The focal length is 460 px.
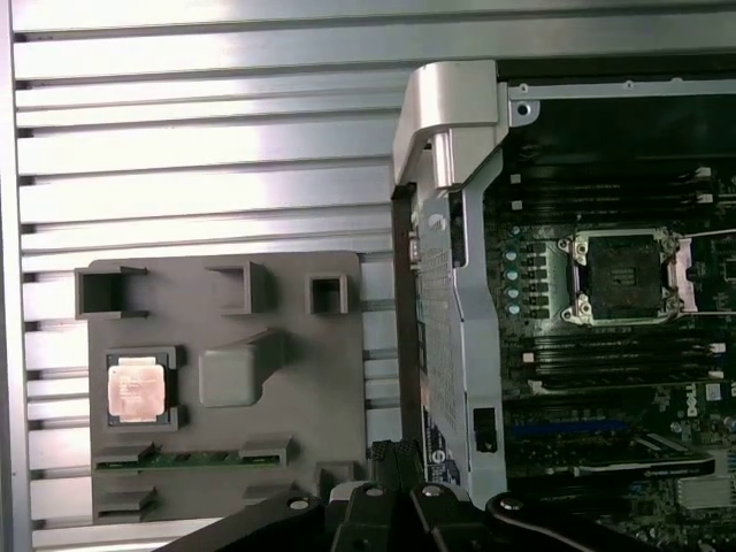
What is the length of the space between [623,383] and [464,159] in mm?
252

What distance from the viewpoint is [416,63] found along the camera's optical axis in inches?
14.91

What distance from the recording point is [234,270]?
0.346 m

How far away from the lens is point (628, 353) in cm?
35.5

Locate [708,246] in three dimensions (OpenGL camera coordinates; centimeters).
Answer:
(27.5, 2.9, -36.2)

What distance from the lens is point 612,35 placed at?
0.381 m

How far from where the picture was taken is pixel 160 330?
363mm

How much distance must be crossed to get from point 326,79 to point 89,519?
407mm

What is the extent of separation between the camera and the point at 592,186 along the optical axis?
35.8 centimetres

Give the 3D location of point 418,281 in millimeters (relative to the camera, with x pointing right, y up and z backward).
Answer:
(38, 1, -341)

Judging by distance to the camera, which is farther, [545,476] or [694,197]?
[694,197]

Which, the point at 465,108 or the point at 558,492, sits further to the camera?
the point at 558,492

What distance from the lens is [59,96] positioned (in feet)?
1.226

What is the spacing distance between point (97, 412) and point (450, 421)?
0.285m

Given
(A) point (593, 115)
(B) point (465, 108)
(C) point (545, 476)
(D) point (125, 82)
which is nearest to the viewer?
(B) point (465, 108)

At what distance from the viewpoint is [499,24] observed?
380 millimetres

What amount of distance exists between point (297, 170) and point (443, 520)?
31.9 centimetres
